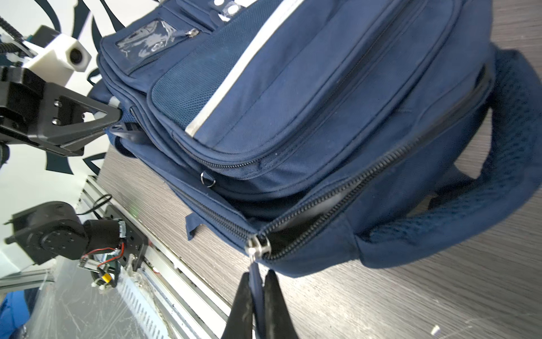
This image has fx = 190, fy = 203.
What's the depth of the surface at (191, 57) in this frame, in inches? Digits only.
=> 7.0
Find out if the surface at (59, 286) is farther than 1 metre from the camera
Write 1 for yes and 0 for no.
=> 0
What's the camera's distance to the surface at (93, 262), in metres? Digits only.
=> 0.370
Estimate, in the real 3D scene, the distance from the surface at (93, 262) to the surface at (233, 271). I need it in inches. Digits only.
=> 12.3
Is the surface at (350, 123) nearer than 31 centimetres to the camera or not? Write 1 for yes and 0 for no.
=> 1
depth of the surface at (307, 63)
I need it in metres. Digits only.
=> 0.130
